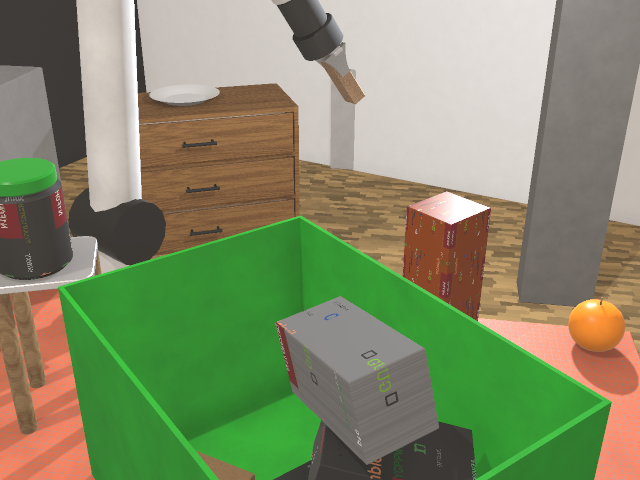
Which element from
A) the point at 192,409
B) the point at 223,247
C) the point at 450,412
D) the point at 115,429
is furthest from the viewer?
the point at 192,409

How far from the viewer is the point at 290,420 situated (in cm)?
81.1

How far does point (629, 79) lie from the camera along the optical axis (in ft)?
7.66

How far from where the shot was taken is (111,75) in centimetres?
85.9

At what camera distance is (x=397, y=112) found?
372.7 centimetres

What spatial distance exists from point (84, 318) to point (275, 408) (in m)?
0.30

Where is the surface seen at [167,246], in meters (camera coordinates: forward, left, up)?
(2.420, 0.506, -0.022)

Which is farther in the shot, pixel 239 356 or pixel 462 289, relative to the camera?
pixel 462 289

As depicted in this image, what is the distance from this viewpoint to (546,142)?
2.47m

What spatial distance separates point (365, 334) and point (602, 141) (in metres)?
2.14

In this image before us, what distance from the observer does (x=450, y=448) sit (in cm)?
58.3

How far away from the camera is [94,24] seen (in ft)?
2.74

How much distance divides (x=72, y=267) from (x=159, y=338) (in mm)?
120

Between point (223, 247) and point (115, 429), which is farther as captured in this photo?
point (223, 247)

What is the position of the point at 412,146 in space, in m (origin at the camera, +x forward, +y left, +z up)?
(3.761, -0.477, 0.482)

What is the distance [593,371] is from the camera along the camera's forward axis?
2.945 feet

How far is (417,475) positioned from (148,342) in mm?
305
